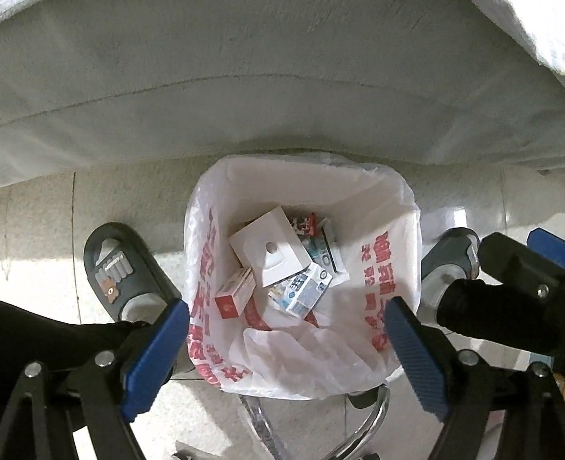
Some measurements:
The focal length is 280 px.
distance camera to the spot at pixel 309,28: 9.4 centimetres
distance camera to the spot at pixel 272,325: 40.5 centimetres
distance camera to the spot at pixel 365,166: 26.7 centimetres
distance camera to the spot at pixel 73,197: 41.8 centimetres
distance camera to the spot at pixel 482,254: 10.0 centimetres
